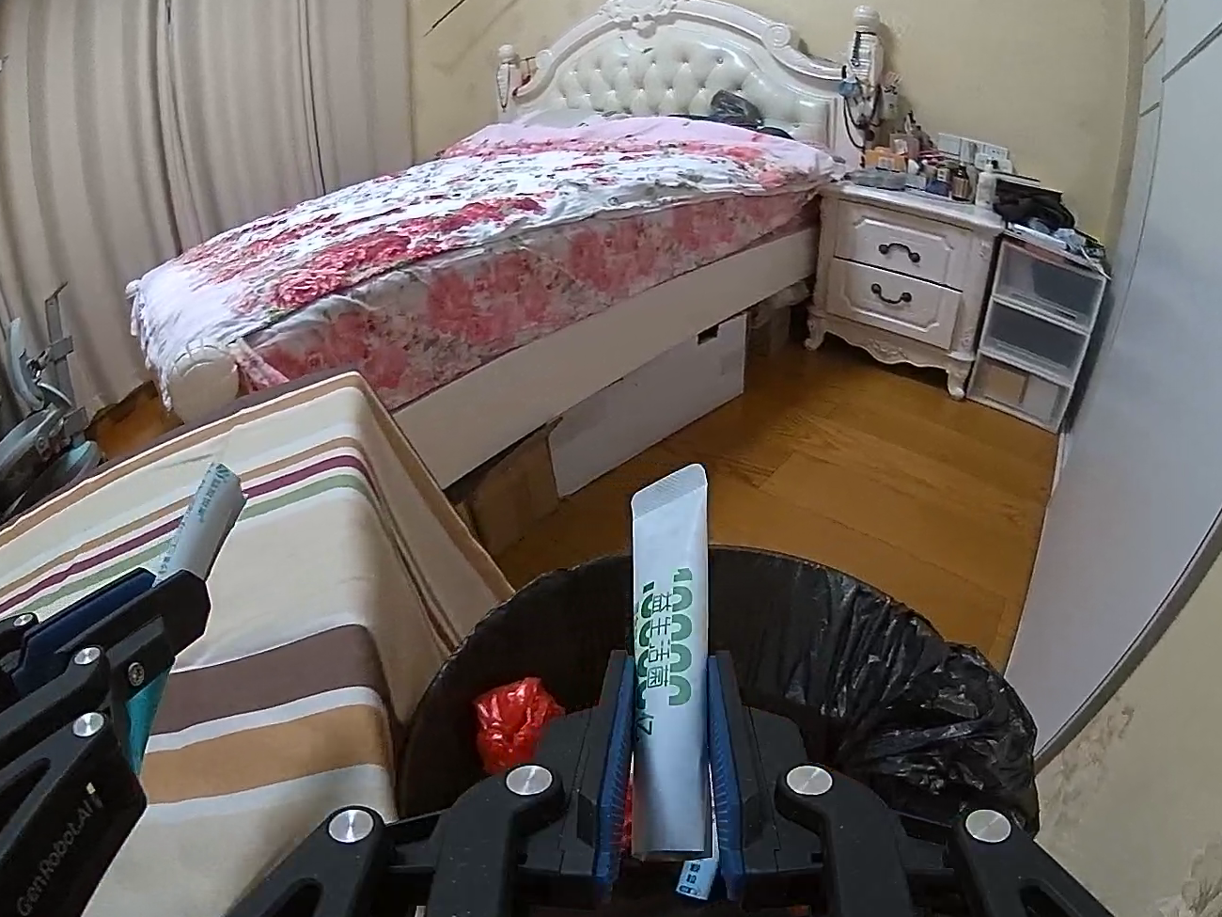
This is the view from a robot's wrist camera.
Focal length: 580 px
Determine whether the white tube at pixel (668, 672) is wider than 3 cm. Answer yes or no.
No.

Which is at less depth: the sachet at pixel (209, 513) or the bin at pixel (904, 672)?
The sachet.

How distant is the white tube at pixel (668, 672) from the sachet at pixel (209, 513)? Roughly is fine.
~13 cm.

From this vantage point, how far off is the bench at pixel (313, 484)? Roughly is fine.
~26 cm.

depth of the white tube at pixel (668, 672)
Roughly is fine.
~11 cm.

